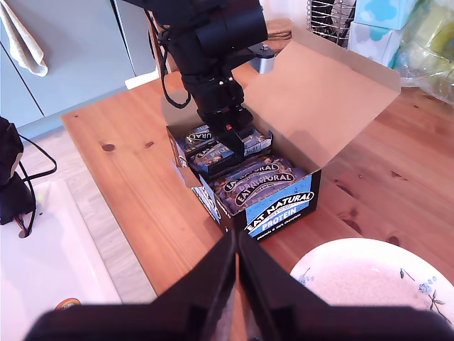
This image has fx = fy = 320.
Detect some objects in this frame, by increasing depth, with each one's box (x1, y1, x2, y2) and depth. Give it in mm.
1. white floral plate: [290, 238, 454, 327], 403 mm
2. cardboard snack box: [162, 30, 400, 240], 489 mm
3. clear plastic bag: [393, 0, 454, 105], 665 mm
4. blue tissue box: [348, 22, 402, 67], 676 mm
5. white towel: [0, 0, 48, 77], 1779 mm

